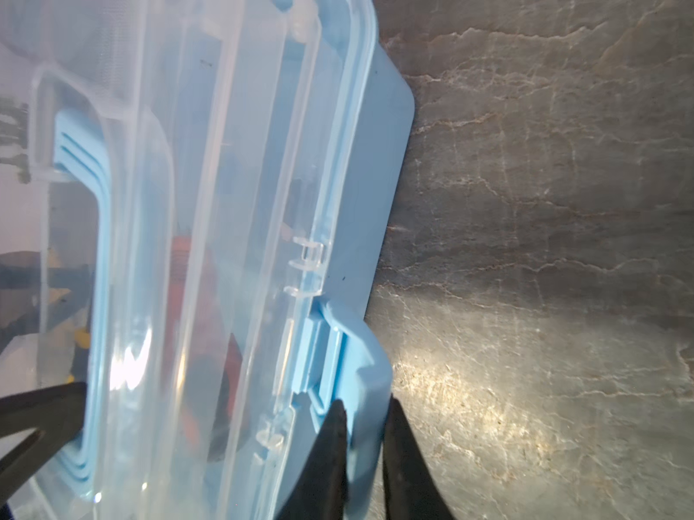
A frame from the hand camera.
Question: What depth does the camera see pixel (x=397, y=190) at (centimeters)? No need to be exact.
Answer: roughly 17 cm

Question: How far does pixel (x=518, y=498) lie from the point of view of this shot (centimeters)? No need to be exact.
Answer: roughly 15 cm

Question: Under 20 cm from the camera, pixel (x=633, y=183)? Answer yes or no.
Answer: yes

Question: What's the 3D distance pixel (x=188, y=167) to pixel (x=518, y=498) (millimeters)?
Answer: roughly 200 mm

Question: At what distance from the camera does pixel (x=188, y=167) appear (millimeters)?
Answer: roughly 79 mm

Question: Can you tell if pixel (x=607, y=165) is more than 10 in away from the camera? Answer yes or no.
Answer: no

